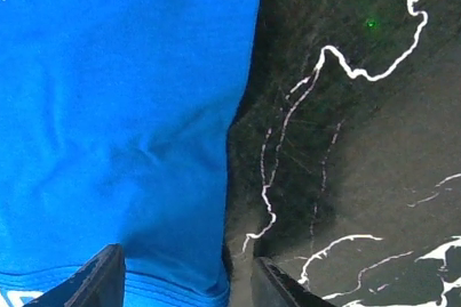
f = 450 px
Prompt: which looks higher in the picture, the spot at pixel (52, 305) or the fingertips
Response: the fingertips

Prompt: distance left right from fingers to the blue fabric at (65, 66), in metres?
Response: left 0.032 m

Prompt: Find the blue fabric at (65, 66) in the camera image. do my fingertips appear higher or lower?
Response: lower

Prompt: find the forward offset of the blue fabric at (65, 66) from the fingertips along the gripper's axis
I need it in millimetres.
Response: approx. 28 mm

